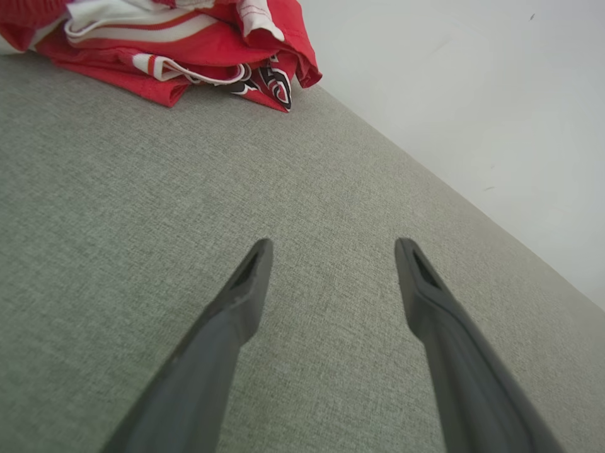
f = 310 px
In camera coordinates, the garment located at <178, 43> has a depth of 19 centimeters.
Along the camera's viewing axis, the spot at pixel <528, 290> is 31 centimeters out.
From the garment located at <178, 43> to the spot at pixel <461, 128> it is 52 centimeters.
